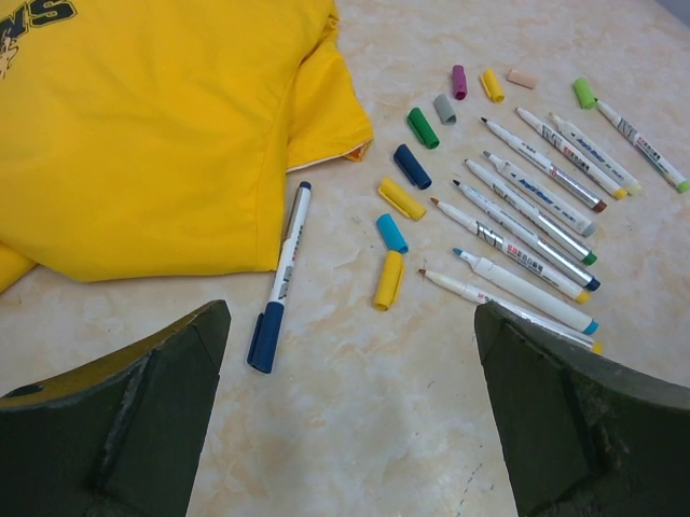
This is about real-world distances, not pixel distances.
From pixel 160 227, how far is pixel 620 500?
238 mm

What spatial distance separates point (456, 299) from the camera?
290 mm

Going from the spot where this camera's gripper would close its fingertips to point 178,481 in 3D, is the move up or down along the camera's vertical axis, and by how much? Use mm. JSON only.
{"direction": "down", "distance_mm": 38}

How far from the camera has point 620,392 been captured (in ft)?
0.23

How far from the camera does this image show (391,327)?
26.9cm

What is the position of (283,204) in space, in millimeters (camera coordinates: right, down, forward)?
(-46, -38, 287)

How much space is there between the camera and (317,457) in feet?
0.73

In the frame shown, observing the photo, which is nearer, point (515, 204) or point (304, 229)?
point (304, 229)

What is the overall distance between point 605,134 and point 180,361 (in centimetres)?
46.9

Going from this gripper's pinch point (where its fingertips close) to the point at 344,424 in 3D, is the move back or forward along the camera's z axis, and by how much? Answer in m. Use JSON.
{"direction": "forward", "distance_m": 0.084}

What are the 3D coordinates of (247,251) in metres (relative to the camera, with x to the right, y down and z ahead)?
(-0.063, -0.005, 0.258)

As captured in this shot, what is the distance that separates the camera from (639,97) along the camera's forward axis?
0.48m

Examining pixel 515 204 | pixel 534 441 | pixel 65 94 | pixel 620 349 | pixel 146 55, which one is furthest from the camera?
pixel 515 204

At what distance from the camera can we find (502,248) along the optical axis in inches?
12.38

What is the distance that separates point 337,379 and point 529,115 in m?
0.32

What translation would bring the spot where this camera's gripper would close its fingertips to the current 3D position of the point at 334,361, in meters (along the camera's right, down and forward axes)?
(-0.010, 0.042, 0.102)

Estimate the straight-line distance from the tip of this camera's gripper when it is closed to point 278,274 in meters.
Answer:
0.12

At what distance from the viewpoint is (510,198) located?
0.34 metres

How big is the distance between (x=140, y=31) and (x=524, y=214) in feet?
1.01

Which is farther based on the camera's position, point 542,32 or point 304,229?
point 542,32

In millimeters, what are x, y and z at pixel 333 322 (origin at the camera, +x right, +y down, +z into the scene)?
(-11, 40, 264)

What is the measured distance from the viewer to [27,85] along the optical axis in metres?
0.24

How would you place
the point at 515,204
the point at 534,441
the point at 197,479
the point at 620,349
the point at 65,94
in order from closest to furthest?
the point at 534,441, the point at 197,479, the point at 65,94, the point at 620,349, the point at 515,204

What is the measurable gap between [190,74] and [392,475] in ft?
0.92

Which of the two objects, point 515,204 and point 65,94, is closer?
point 65,94

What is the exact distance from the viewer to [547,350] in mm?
98

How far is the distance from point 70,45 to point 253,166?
12.9 cm
